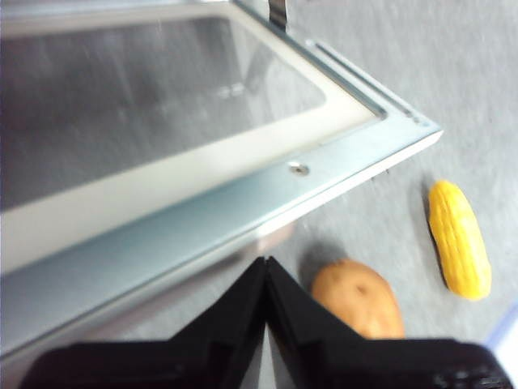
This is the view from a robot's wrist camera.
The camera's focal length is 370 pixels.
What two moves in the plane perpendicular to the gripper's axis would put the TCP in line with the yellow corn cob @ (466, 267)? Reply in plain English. Aligning the claw with the yellow corn cob @ (466, 267) in the gripper's own frame takes 20.9 cm right and 13.6 cm down.
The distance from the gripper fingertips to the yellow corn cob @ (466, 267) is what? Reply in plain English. The Euclidean distance from the gripper fingertips to the yellow corn cob @ (466, 267) is 34.0 cm.
